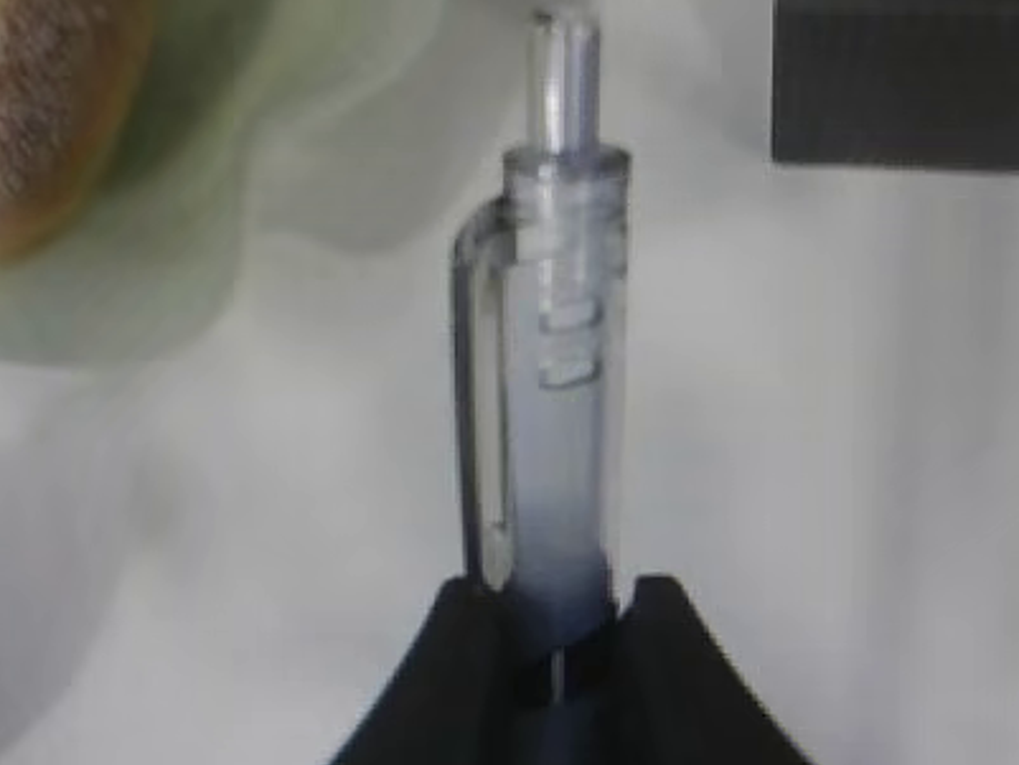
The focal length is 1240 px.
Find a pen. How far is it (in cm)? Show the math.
Pixel: (539, 260)
Opposite edges: (467, 508), (614, 512)
Apparent size = sqrt((614 - 467)^2 + (512 - 508)^2) = 147 px
Real size ≈ 1.3 cm
Depth = focal length * real size / apparent size = 1240 * 1.3 / 147 = 11.0 cm
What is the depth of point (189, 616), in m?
0.284
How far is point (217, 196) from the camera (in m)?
0.264
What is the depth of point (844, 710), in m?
0.257
